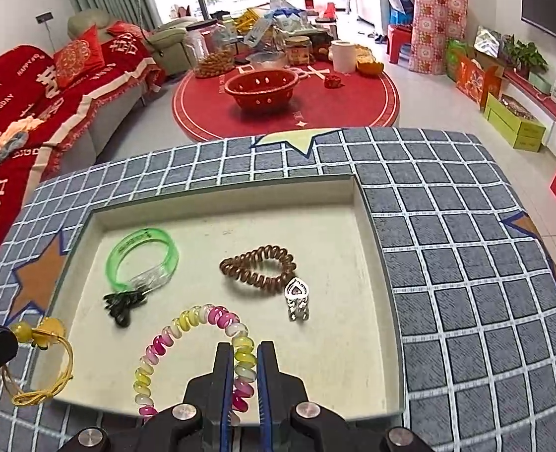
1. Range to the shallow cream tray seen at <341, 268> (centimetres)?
25.6 centimetres.
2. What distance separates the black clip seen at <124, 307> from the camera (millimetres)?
236 millimetres.
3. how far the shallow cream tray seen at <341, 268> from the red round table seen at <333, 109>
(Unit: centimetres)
55.6 centimetres.
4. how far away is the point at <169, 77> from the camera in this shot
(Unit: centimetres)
217.2 centimetres.
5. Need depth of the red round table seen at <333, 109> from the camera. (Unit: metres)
0.701 metres.
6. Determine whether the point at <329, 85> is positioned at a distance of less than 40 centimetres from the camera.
No.
